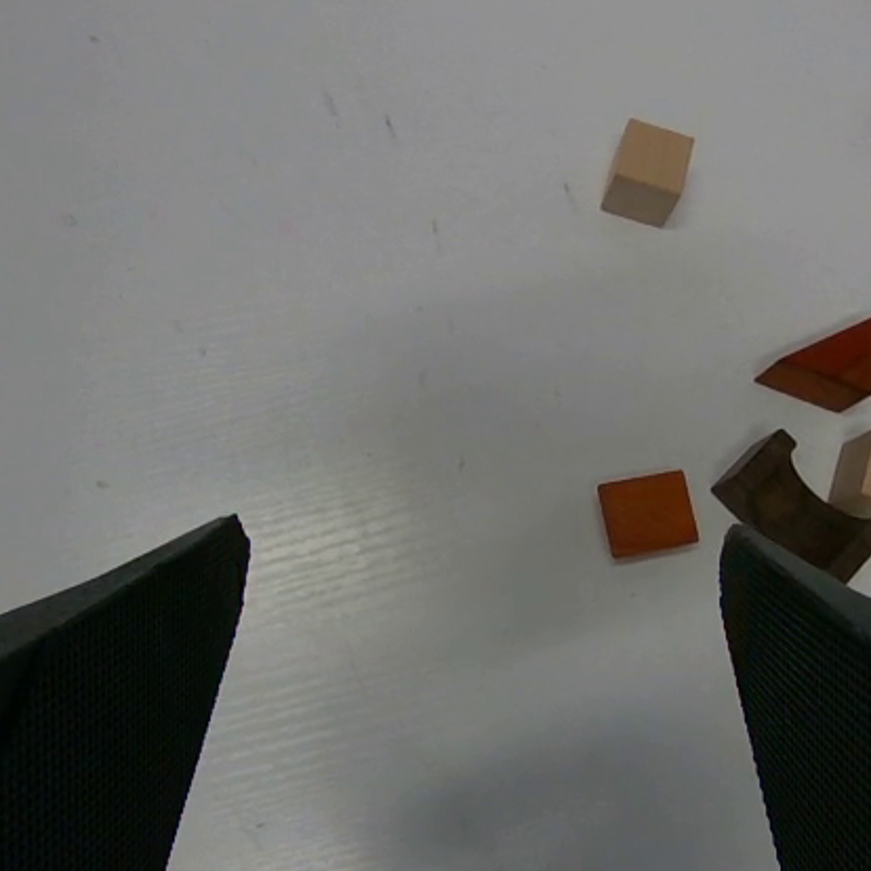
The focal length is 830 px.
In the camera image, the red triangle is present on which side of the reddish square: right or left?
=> right
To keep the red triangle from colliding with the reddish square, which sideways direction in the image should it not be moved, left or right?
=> left
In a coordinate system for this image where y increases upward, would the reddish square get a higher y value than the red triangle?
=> no
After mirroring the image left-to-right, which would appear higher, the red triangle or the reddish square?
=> the red triangle
